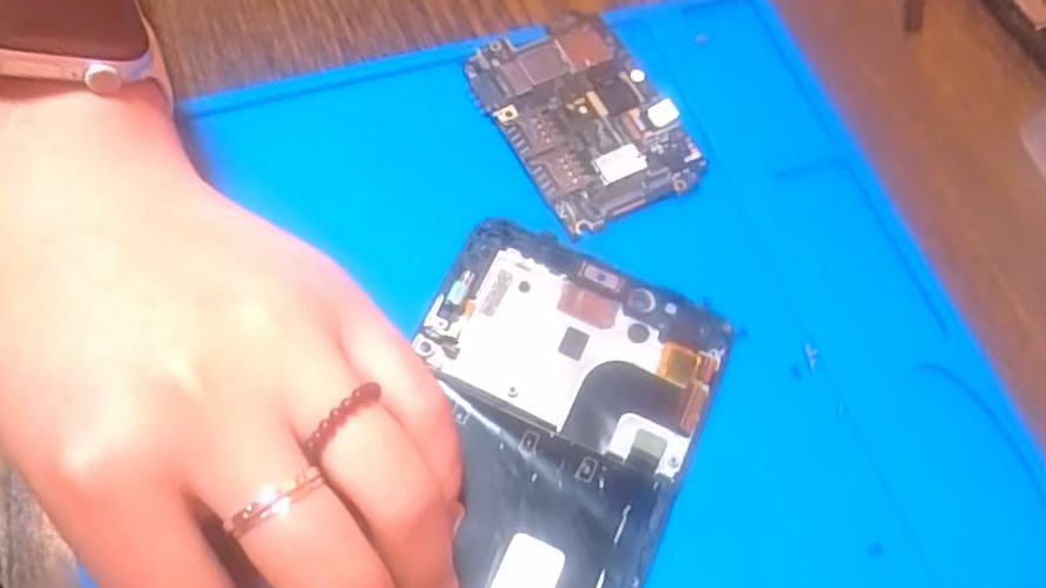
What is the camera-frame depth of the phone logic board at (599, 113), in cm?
21.6
